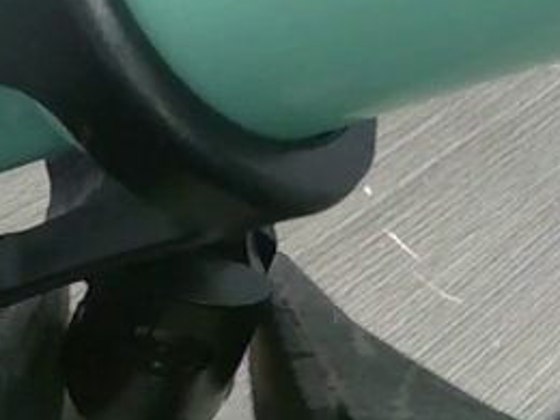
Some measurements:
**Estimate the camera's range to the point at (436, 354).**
13.2 in

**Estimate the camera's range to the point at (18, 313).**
4.4 in

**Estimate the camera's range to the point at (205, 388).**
4.6 in

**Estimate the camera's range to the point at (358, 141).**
3.3 in

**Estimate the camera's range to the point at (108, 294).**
4.4 in

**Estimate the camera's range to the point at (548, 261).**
14.7 in

